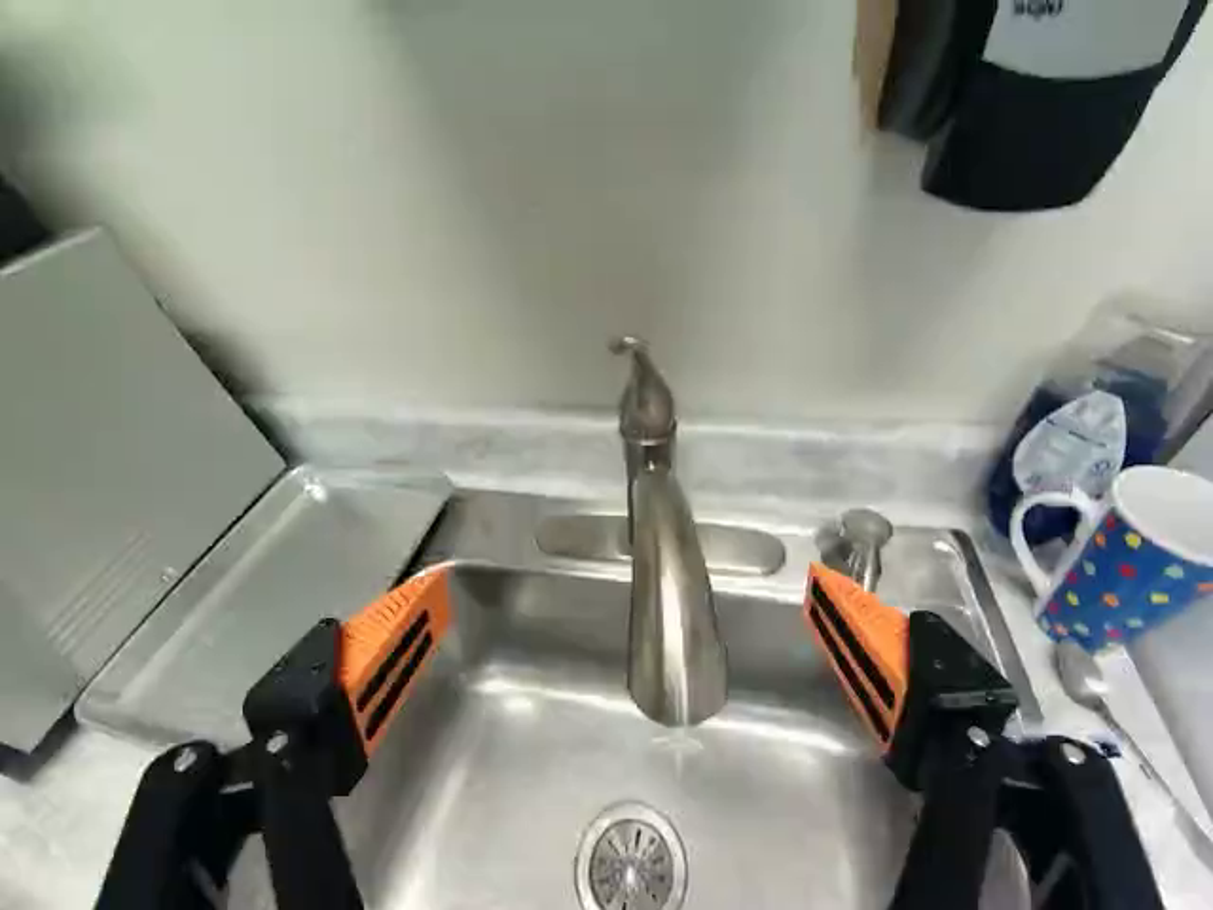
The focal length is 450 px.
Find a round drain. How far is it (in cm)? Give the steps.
Location: (633, 861)
Edges: (577, 855), (685, 855)
Apparent size = 685 − 577 = 108 px
Real size ≈ 11.3 cm
Distance from the camera = focal length × real size / apparent size = 450 × 11.3 / 108 = 47.1 cm
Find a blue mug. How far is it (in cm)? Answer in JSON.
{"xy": [1122, 564], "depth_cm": 29.9}
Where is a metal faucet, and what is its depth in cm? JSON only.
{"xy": [671, 600], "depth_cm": 21.6}
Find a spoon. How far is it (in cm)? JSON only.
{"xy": [1115, 719], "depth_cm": 32.5}
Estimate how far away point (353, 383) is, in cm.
54.4
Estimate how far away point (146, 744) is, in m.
0.381
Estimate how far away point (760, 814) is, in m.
0.474
